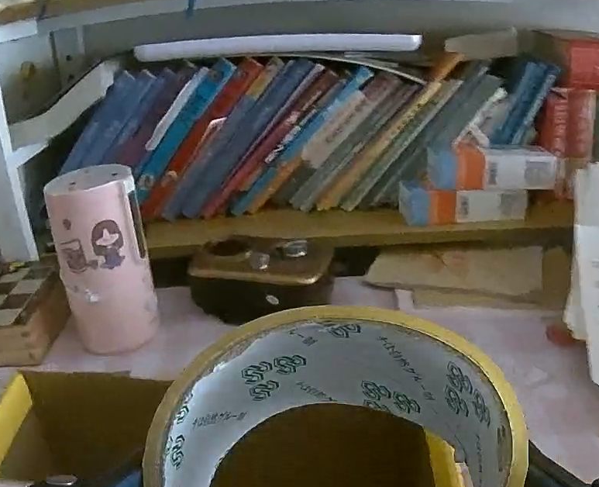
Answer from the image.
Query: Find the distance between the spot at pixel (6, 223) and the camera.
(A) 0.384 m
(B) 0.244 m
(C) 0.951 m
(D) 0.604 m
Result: (D) 0.604 m
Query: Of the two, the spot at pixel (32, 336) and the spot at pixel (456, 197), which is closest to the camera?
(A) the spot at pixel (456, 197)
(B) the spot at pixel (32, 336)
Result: (B) the spot at pixel (32, 336)
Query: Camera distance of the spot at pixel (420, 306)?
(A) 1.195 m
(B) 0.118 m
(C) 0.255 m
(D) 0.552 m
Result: (D) 0.552 m
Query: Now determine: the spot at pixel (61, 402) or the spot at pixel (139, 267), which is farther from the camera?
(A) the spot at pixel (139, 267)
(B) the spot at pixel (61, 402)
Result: (A) the spot at pixel (139, 267)
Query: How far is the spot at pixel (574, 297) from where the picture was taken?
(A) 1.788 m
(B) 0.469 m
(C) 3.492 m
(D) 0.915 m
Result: (B) 0.469 m
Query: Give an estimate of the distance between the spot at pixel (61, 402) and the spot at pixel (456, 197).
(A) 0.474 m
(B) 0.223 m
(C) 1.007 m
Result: (A) 0.474 m
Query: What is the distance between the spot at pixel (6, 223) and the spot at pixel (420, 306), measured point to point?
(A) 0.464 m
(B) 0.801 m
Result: (A) 0.464 m
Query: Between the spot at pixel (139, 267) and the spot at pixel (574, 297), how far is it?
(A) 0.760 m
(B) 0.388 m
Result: (B) 0.388 m
